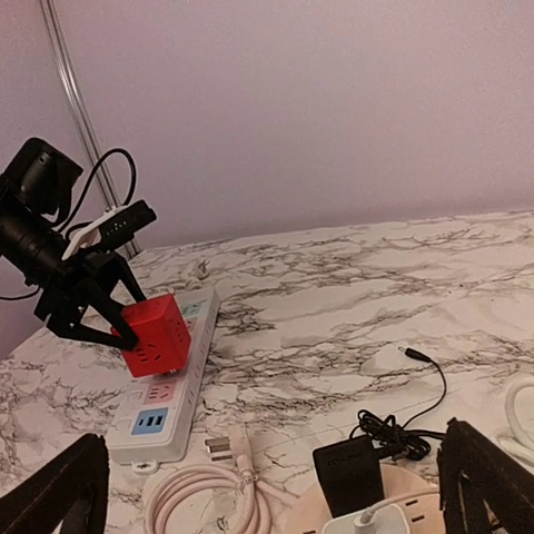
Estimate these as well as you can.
the depth move for the red cube-shaped plastic socket block seen at (159,353) to reach the black square adapter, relative to the camera, is closer
In this photo, the way the black square adapter must go, left or right, to reach the red cube-shaped plastic socket block seen at (159,353) is left.
Gripper direction (vertical, image) to get away from the black square adapter: up.
the on-screen vertical direction for getting the red cube-shaped plastic socket block seen at (159,353) to the black square adapter is down
